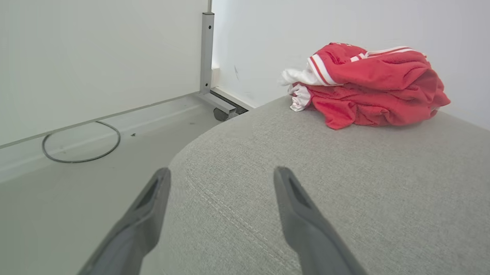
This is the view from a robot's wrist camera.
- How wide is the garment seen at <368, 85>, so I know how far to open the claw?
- Somewhere near 4.7 inches.
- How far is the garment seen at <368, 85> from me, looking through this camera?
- Roughly 13.0 inches.
